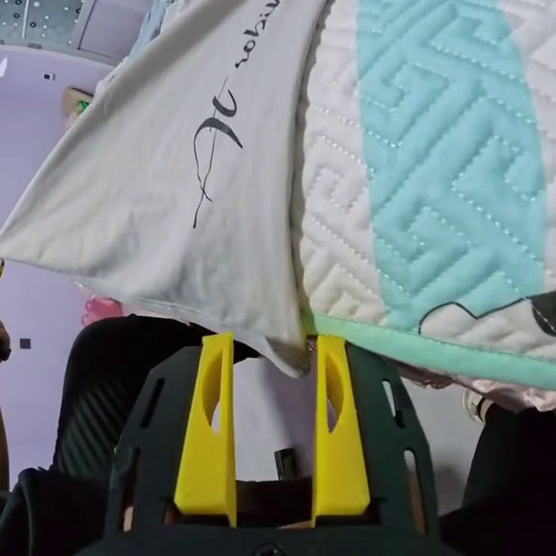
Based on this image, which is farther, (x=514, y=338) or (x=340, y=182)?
(x=340, y=182)

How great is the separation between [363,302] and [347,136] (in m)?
0.06

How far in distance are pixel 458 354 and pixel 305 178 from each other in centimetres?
8.9

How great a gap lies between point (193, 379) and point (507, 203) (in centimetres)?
10.7

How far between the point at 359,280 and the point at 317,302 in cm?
2.7

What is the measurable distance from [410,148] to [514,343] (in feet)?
0.22

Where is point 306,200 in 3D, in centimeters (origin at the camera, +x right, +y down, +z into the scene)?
(1.2, -3.3, 11.8)

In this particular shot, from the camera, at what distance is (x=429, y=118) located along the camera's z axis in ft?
0.25

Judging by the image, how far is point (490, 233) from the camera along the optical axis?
0.07 m

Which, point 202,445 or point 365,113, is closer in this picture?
point 202,445

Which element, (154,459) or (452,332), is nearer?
(154,459)

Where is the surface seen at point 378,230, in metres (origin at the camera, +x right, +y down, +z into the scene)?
(0.035, -0.017, 0.095)

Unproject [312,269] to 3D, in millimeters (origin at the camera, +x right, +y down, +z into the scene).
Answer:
(15, -4, 124)

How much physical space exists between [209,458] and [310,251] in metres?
0.09

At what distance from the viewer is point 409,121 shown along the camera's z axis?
0.08 m

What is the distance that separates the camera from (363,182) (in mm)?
96

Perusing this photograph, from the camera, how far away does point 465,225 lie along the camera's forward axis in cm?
7.1

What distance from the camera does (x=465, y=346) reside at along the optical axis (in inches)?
3.21

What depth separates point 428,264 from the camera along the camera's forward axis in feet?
0.28

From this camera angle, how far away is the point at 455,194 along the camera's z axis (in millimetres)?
72

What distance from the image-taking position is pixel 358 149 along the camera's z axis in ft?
0.31
